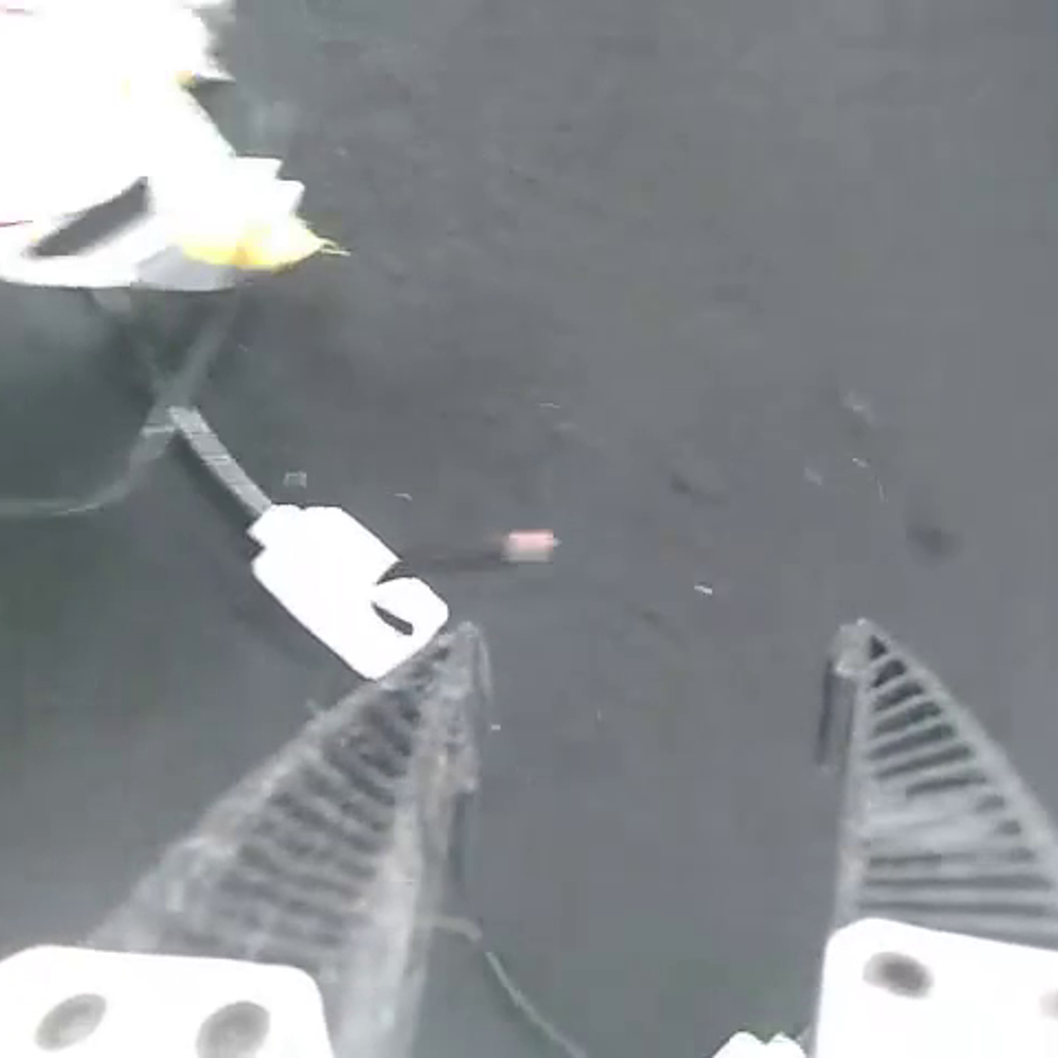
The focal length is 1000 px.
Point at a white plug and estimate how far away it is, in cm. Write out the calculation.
Position in the image: (320, 563)
Edge pixels: (301, 623), (380, 543)
Apparent size = √((380 - 301)² + (623 - 543)²) = 112 px
True size ≈ 3.4 cm
Depth = focal length × true size / apparent size = 1000 × 3.4 / 112 = 30.4 cm
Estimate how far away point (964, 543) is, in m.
0.39
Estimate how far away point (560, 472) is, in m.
0.33
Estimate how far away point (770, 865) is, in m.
0.36
